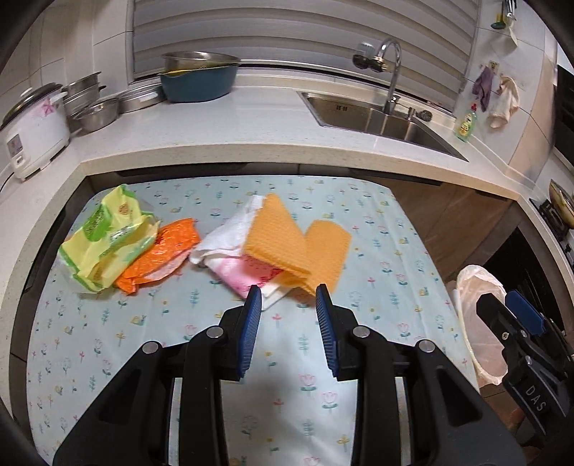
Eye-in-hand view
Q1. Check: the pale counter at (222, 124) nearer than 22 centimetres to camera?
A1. nope

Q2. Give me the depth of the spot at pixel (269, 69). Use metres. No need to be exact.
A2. approximately 0.72 metres

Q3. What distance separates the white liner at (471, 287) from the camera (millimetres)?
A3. approximately 355 millimetres

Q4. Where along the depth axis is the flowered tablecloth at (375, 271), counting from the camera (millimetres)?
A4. approximately 292 millimetres

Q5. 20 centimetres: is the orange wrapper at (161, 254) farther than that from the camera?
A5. yep

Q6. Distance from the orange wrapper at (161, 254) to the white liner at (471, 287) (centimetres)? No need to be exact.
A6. approximately 59 centimetres

